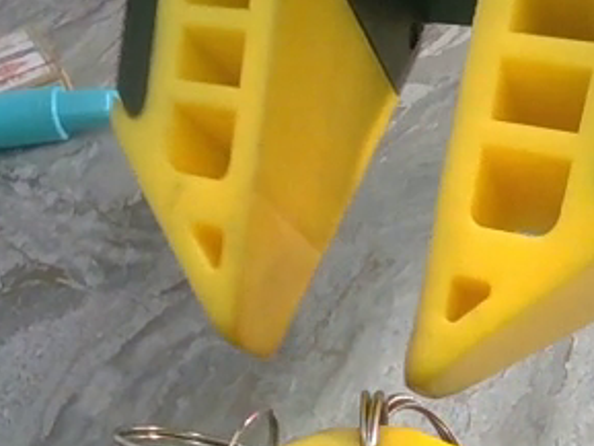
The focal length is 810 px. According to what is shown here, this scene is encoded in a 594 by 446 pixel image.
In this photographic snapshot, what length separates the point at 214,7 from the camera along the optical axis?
0.117 meters

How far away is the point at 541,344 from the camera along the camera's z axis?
0.339 ft

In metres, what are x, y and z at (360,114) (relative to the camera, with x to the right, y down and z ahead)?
(0.011, -0.019, 0.140)

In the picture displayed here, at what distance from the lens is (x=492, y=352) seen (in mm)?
100

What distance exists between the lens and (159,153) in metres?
0.114

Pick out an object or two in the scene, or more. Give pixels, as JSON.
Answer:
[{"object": "keyring", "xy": [405, 410]}]

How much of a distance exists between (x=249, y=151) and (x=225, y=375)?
23.9cm

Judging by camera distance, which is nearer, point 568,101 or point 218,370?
point 568,101

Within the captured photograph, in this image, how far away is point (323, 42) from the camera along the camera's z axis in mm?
122

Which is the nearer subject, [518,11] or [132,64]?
[518,11]

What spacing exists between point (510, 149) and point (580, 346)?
242 mm

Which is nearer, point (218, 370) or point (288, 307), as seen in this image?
point (288, 307)

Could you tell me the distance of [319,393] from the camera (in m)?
0.320

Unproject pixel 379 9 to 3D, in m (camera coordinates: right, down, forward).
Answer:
(0.015, -0.038, 0.141)

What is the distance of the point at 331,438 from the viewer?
3.48 inches

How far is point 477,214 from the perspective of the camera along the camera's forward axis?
9.8 cm

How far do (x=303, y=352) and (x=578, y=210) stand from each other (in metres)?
0.254
